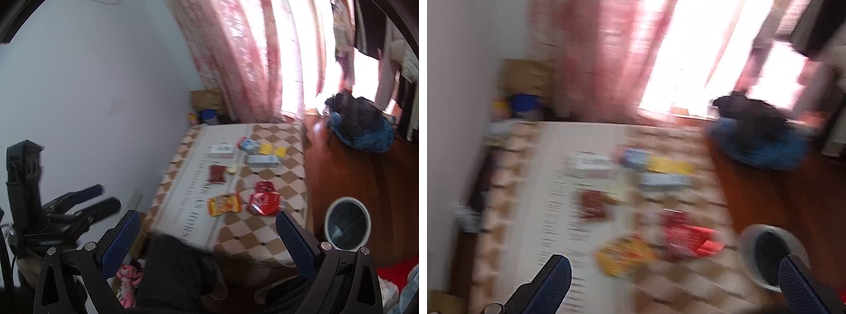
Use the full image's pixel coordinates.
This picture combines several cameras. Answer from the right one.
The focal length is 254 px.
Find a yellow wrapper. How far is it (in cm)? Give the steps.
Pixel: (624, 254)
Edge pixels: (615, 238), (632, 271)
Apparent size = √((632 - 615)² + (271 - 238)²) = 37 px
True size ≈ 7.5 cm
Distance = focal length × true size / apparent size = 254 × 7.5 / 37 = 51.5 cm
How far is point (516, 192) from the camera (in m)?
0.52
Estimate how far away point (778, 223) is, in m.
1.27
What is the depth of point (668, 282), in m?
0.49
